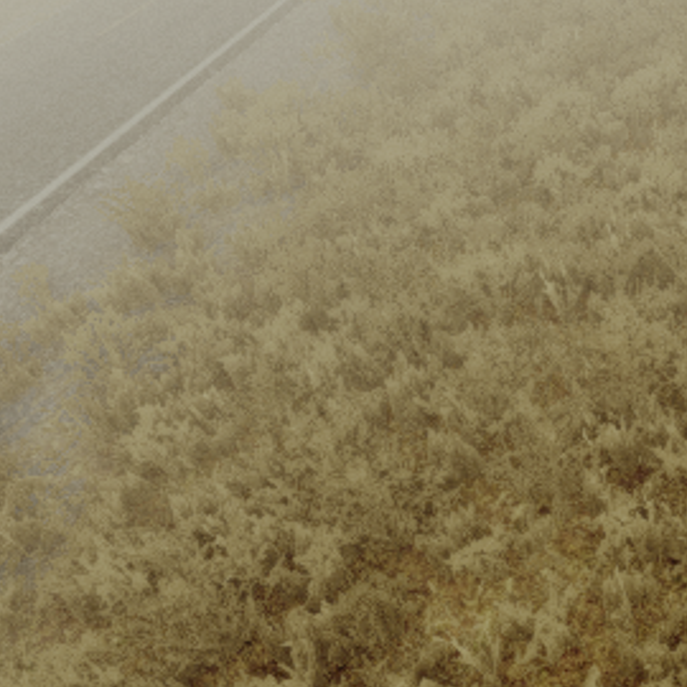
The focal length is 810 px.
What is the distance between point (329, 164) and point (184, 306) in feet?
7.17

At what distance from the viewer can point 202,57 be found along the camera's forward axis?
12.8 m

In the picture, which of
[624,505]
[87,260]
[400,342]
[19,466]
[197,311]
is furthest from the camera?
[87,260]

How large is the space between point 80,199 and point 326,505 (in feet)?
22.4

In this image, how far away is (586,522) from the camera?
428 cm

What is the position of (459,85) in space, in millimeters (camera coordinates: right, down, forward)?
(1288, -2832, 8599)

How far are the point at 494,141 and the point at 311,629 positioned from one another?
4.73 metres

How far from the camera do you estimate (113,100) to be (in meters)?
12.3

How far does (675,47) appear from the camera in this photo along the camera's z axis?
7734 millimetres

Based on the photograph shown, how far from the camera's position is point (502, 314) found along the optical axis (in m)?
6.03

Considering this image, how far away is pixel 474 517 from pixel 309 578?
0.97 m

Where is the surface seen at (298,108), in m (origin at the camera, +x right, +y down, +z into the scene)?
(-0.46, -2.74, 9.40)

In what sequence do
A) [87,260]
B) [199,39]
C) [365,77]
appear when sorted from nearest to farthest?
[87,260], [365,77], [199,39]

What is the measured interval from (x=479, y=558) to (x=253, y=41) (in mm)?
10793

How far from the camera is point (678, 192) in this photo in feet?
20.7

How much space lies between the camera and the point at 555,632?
384 cm

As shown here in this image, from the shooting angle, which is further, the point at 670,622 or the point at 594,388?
the point at 594,388

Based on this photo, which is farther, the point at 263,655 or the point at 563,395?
the point at 563,395

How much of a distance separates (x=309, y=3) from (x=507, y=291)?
9577 mm

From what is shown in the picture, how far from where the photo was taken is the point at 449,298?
596 centimetres

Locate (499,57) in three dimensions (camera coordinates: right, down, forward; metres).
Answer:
(1.82, -3.31, 8.99)

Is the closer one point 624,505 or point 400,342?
point 624,505

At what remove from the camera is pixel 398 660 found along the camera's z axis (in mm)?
4231
